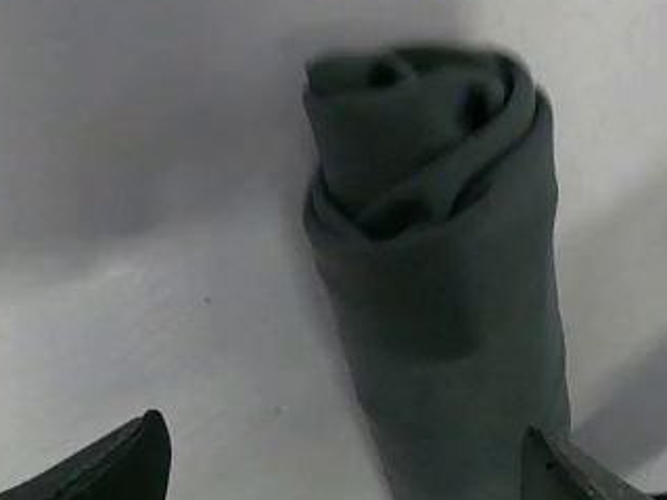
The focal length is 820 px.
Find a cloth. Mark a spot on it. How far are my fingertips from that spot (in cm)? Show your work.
Where the fingertips would meet: pixel (342, 441), depth ~ 14.9 cm
Cloth: pixel (431, 191), depth ~ 16.6 cm
Ahead = object depth - fingertip depth = 16.6 - 14.9 = 1.7 cm
Right of the fingertips ~ 1.7 cm
Down from the fingertips ~ -4.9 cm
Straight-line distance = sqrt(ahead**2 + right**2 + down**2) = sqrt(1.7**2 + 1.7**2 + (-4.9)**2) = 5.5 cm
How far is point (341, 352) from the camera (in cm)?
22.3
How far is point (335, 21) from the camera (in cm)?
18.1
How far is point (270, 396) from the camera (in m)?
0.219
